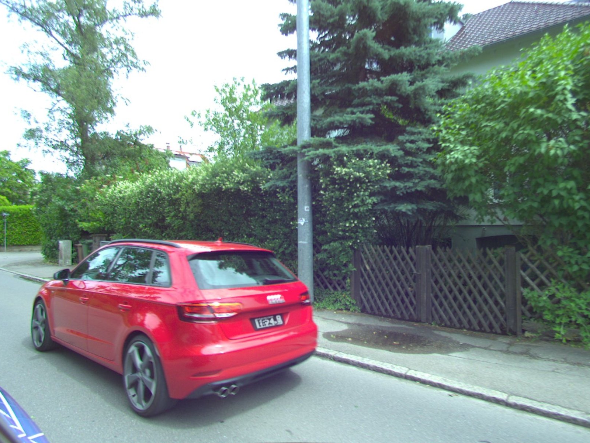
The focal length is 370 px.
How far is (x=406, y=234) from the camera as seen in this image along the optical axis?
10496 mm

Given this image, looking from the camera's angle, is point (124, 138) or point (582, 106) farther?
point (124, 138)

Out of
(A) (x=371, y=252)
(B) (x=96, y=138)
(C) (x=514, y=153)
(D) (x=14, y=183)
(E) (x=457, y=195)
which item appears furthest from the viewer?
(D) (x=14, y=183)

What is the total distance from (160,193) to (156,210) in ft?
2.15

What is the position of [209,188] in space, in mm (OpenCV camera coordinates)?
(-2069, -766, 8942)

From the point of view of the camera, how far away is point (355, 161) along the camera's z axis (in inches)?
257

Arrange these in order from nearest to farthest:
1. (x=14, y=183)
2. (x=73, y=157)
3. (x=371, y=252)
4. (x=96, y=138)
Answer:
(x=371, y=252), (x=96, y=138), (x=73, y=157), (x=14, y=183)

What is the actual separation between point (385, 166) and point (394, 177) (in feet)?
1.04

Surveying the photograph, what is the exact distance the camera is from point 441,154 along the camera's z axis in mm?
6052

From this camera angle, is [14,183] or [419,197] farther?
[14,183]

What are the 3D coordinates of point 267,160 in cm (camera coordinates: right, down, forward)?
(-59, -127, 786)

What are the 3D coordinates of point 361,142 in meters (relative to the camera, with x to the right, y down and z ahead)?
(1.18, -1.35, 6.48)

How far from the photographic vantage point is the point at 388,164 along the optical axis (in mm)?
6787

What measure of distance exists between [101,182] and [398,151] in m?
13.8

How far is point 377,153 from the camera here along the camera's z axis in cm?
673

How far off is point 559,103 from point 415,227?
615 cm

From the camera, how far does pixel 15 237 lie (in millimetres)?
27778

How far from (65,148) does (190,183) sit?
38.4 ft

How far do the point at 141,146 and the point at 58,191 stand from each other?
440cm

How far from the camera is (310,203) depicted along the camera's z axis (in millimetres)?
7169

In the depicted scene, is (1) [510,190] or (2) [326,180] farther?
(2) [326,180]

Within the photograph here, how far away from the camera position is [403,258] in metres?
6.30

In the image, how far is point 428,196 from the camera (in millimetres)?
6804
